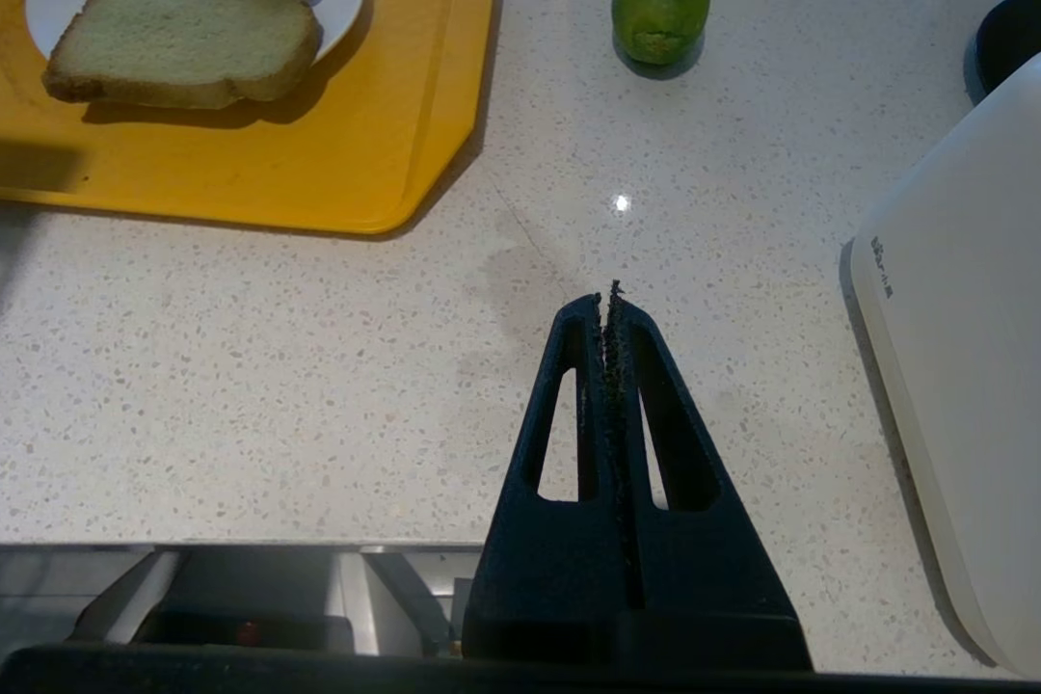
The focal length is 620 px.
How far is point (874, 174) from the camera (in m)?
0.398
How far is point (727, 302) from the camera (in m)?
0.353
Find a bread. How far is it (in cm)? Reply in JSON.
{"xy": [182, 48], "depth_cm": 35.2}
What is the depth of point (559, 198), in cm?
37.1
